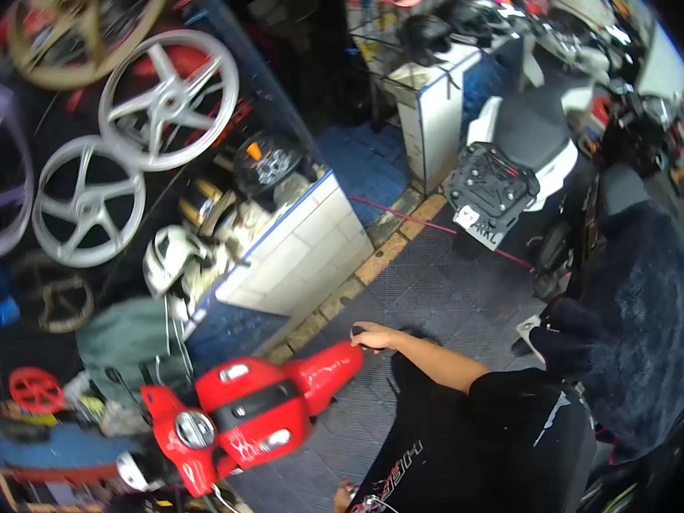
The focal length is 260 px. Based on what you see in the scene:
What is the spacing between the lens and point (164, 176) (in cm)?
75.7

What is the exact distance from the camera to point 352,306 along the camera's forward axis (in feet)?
5.440

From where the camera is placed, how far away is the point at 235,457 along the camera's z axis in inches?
27.13

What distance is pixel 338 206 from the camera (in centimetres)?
105.2

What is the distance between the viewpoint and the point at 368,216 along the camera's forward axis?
69.81 inches

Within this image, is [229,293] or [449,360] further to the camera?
[229,293]

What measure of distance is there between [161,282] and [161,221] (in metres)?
0.254

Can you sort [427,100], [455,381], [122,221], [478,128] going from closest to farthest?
1. [455,381]
2. [122,221]
3. [478,128]
4. [427,100]

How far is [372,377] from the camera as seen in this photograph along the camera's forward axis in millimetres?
1437

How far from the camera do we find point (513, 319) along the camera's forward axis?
1279mm

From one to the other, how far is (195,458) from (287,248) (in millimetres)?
862

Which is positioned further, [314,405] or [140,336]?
[314,405]

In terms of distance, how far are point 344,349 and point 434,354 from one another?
65.0cm

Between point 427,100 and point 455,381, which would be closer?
point 455,381

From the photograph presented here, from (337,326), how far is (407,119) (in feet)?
4.052

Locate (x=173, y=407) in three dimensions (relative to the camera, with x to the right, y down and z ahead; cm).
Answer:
(-51.4, 46.9, 59.1)

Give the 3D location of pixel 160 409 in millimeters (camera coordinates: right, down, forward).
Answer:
(-558, 482, 572)

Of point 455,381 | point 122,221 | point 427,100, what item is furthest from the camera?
point 427,100

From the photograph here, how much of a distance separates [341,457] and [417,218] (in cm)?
164.2

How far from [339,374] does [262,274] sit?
21.14 inches

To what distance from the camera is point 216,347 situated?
130.1 cm

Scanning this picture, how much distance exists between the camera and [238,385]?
2.695ft

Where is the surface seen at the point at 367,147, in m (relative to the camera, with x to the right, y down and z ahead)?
(0.208, -0.855, 1.946)
